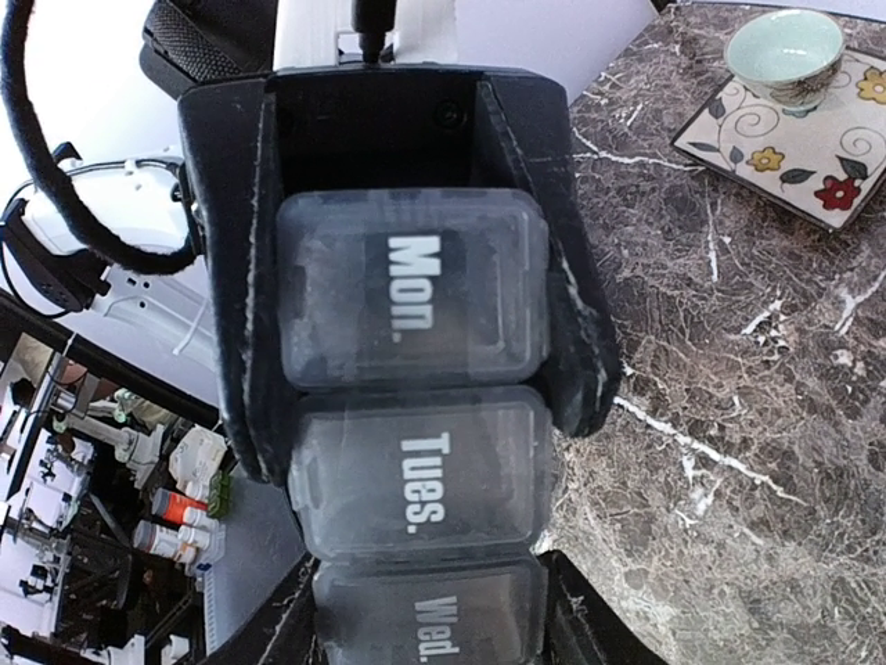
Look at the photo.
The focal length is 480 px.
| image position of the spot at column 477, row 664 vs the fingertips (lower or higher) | Lower. |
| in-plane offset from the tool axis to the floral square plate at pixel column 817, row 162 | Right 316 mm / up 92 mm. |
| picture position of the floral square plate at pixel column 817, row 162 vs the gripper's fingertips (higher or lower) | Higher. |
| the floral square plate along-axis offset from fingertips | 253 mm. |
